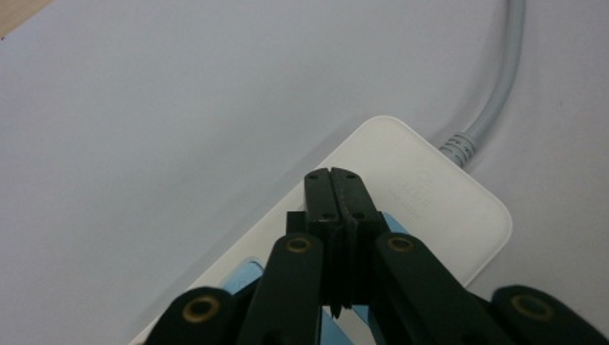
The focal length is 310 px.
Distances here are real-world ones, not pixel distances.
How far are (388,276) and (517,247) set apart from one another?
0.360ft

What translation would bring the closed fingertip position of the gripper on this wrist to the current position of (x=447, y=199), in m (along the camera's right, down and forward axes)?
(0.047, 0.003, 0.010)

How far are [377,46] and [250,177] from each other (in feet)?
0.347

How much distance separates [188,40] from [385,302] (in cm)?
20.3

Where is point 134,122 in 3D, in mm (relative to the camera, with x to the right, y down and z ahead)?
(-106, -31, 192)

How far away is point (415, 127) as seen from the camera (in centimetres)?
16.4

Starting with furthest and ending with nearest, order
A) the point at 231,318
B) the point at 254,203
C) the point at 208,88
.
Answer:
1. the point at 208,88
2. the point at 254,203
3. the point at 231,318

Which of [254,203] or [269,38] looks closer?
[254,203]

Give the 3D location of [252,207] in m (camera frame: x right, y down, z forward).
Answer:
(-0.028, 0.018, 0.164)

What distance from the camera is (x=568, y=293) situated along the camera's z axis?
131mm

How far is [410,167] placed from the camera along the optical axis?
0.426 ft

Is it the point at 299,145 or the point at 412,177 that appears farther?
the point at 299,145

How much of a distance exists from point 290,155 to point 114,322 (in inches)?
4.88

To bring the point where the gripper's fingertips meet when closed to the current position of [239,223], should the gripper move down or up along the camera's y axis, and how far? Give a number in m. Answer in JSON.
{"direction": "down", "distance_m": 0.019}

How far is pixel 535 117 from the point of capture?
0.156 m

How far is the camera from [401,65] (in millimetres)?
176

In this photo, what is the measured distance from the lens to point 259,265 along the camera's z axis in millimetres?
124

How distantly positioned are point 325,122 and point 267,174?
43mm

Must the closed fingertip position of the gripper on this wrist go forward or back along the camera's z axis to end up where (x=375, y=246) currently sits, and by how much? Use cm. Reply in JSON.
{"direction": "back", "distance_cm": 4.1}

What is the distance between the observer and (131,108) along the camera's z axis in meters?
0.196

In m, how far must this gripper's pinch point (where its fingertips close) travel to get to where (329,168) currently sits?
0.020

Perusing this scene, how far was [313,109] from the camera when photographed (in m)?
0.176

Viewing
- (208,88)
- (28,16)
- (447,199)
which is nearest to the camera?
(447,199)

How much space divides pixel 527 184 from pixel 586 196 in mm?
24

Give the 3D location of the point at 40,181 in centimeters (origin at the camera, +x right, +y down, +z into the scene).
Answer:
(-16.2, 0.6, 19.0)

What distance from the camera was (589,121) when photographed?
152 millimetres

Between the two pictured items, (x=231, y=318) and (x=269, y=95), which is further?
(x=269, y=95)
